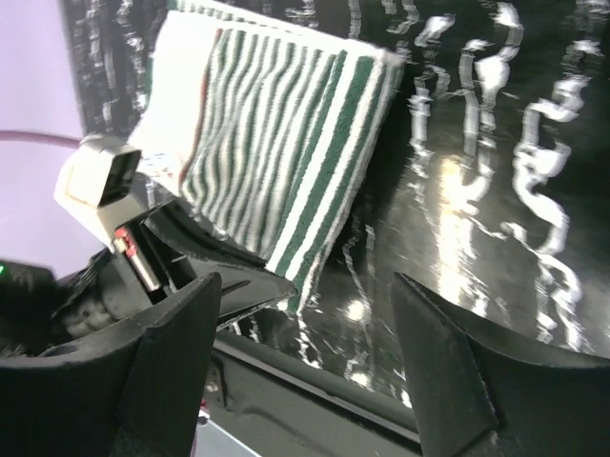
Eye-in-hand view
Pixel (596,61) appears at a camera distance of 0.19 m.
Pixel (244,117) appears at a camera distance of 0.36 m.
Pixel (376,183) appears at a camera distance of 0.29 m.
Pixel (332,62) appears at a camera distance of 0.29 m.
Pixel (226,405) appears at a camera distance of 0.51 m.
